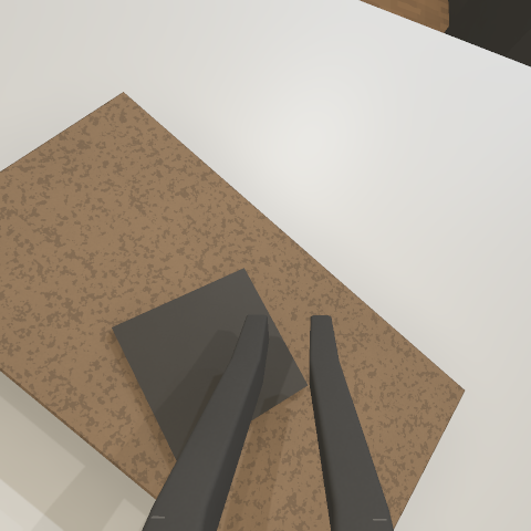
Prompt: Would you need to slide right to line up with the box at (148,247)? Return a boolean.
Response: False

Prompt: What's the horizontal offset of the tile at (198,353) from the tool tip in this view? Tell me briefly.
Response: About 33 millimetres left.

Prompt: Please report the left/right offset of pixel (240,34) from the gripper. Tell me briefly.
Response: Should be 35 millimetres left.

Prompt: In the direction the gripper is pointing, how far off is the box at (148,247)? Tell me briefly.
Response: The box at (148,247): 29 millimetres.

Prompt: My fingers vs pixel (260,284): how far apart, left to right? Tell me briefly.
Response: Roughly 14 millimetres left for pixel (260,284).

